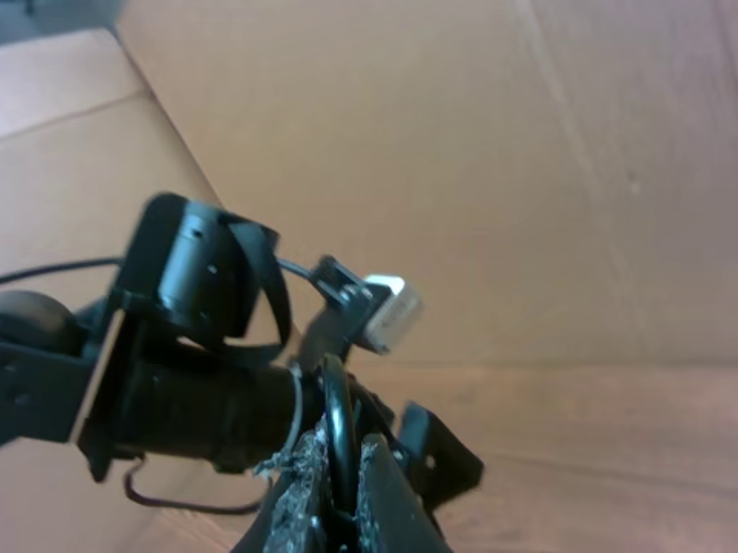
What's the distance to the surface at 554,417 from the camera position?
Options: 600 mm | 1947 mm | 1080 mm | 3508 mm
=> 600 mm
Which is closer to the camera if you compare the surface at 126,304 and the surface at 331,443?
Options: the surface at 126,304 | the surface at 331,443
=> the surface at 331,443
depth from camera for the surface at 611,39
Options: 1843 mm | 903 mm | 443 mm | 3761 mm
=> 443 mm
Okay, the surface at 395,518 versus the surface at 445,380: which one's closer to the camera?
Options: the surface at 395,518 | the surface at 445,380
=> the surface at 395,518
From the camera, how far is the surface at 129,420?
Options: 211 mm | 312 mm | 142 mm
=> 211 mm
